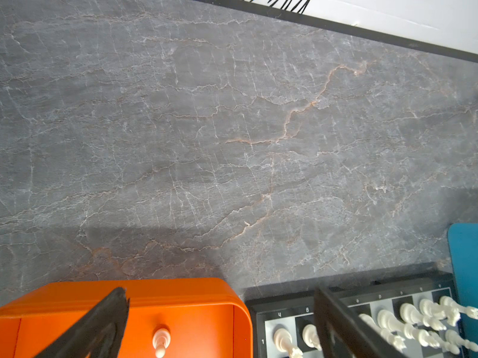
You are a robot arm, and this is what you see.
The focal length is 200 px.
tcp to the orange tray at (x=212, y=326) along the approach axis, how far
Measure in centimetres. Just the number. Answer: 5.5
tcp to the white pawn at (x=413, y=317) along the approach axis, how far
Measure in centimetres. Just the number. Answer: 7.1
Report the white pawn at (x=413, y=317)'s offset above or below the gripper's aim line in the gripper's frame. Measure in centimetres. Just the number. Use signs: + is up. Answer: -13.7
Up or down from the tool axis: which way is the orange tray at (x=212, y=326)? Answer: down
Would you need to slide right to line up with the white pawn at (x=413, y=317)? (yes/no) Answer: Yes.
